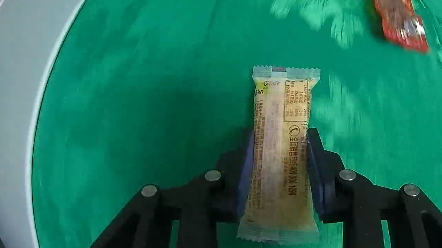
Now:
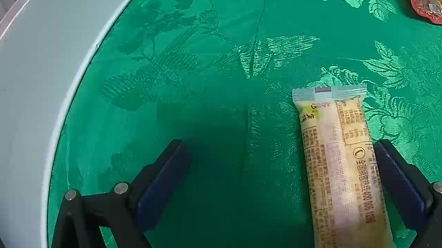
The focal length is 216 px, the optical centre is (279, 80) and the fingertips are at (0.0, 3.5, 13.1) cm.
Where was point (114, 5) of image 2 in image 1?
[71, 5]
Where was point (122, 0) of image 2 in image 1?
out of view
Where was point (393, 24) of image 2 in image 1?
[357, 51]
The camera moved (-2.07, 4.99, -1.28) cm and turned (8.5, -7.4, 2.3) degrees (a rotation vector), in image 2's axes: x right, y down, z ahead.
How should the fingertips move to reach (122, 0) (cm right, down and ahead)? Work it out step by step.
Same point in image 1: out of view, so can't triangulate
Depth by eye ≈ 19.6 cm
Right of the camera ≈ -19.1 cm
Down from the camera ≈ -9.7 cm
From the fingertips = (right, down, depth) − fingertips = (-19.1, -9.7, 19.6) − (0.0, 3.5, 13.1) = (-19.1, -13.2, 6.5) cm
Between the fingers? no
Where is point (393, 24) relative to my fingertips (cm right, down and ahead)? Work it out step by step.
Same point in image 1: (357, 51)
Lens distortion: too large to triangulate
Depth by eye ≈ 17.5 cm
Right of the camera ≈ 10.7 cm
Down from the camera ≈ -5.3 cm
From the fingertips = (right, down, depth) − fingertips = (10.7, -5.3, 17.5) − (0.0, 3.5, 13.1) = (10.7, -8.8, 4.4) cm
Between the fingers? no
